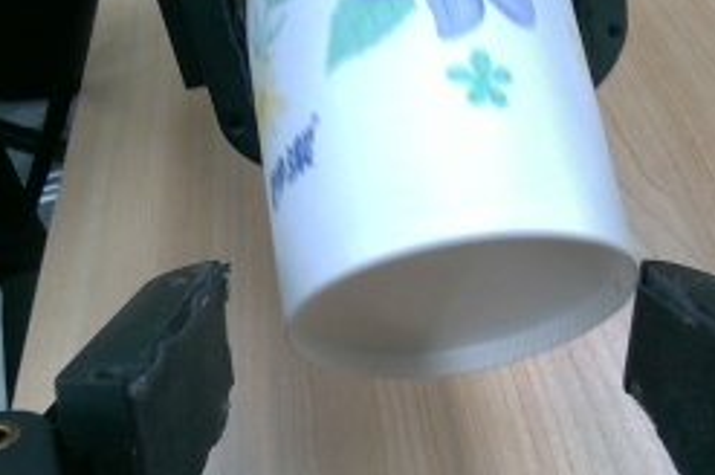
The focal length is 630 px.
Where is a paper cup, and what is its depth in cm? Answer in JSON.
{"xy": [453, 236], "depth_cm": 8.0}
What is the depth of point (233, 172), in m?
0.29
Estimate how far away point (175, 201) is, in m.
0.28
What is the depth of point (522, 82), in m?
0.09
